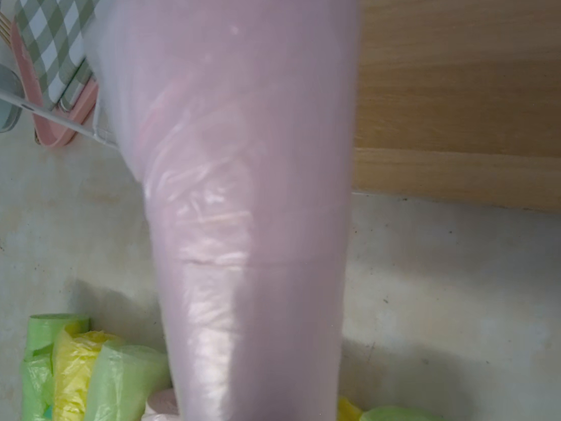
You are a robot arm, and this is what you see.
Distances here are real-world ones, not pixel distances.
<question>Based on this photo, what's the distance between the spot at pixel (501, 293) and the spot at pixel (469, 390)? No need to be exact.</question>
<answer>About 5 centimetres.</answer>
<question>Between the spot at pixel (552, 146) and the spot at pixel (443, 17), what's closest to the camera?</question>
<answer>The spot at pixel (552, 146).</answer>
<question>Does the spot at pixel (469, 390) lie beyond 31 centimetres of the camera? True or false?</question>
<answer>False.</answer>
<question>Work out whether the spot at pixel (501, 293) or the spot at pixel (79, 230) is the more distant one.</question>
<answer>The spot at pixel (79, 230).</answer>
<question>How far does the camera sit from the spot at pixel (531, 214)? No need to be exact.</question>
<answer>About 17 centimetres.</answer>
<question>please estimate depth for the spot at pixel (18, 312)
No need to be exact.</question>
<answer>About 38 centimetres.</answer>
